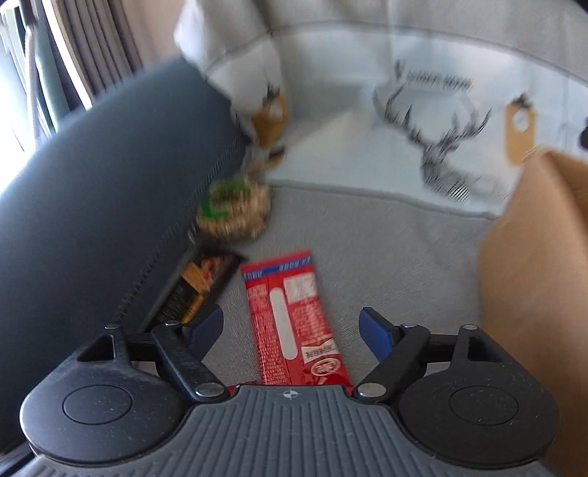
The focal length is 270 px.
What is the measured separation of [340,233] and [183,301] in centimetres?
16.1

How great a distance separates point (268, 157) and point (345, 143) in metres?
0.106

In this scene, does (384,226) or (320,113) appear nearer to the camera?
(384,226)

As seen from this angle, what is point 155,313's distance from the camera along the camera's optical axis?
23.9 cm

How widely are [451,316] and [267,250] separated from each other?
17.6 centimetres

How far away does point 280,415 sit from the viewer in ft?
0.163

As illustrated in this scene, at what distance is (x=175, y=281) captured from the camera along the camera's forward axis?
0.254 meters

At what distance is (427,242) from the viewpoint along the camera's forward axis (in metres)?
0.241

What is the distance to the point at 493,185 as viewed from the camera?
0.276 meters

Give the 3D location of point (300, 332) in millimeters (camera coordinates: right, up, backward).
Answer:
(7, -65, -199)

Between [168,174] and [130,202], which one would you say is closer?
[130,202]

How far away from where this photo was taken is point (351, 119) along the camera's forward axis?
0.373m

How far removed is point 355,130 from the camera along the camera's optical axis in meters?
0.366

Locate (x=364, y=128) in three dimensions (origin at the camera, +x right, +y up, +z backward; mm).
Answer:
(108, 173, -369)

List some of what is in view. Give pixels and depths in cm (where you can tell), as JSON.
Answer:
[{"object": "cardboard box wall", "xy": [533, 275]}, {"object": "dark packet", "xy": [199, 282], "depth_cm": 24.5}, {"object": "long red snack packet", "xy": [290, 315], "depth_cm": 20.8}, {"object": "deer-print cloth", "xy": [441, 146], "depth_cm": 33.7}]

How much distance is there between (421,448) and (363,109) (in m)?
0.416

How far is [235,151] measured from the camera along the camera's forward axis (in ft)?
1.236

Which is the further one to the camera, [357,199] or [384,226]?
[357,199]
